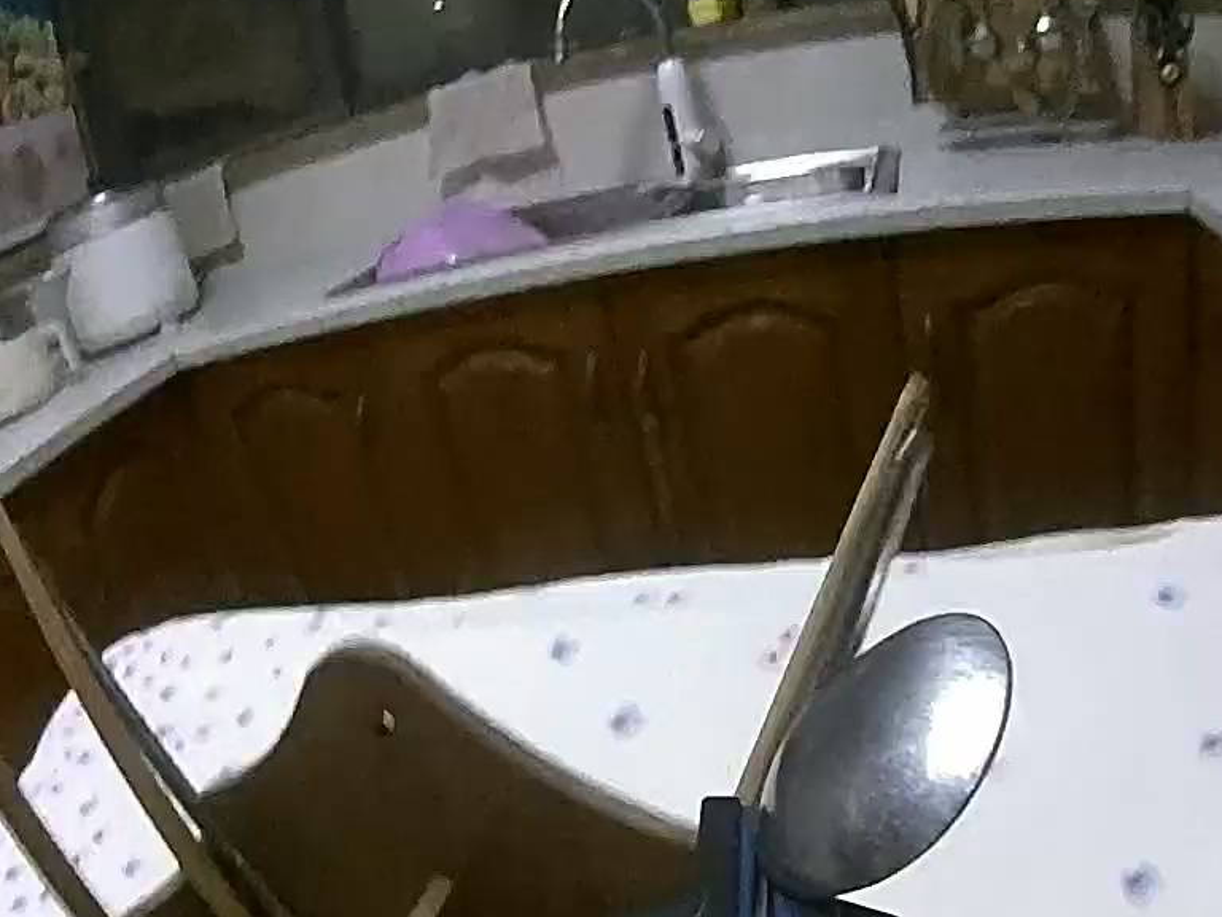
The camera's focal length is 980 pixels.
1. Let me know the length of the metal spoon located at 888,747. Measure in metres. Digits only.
0.037
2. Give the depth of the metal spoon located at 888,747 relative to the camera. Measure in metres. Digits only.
0.103
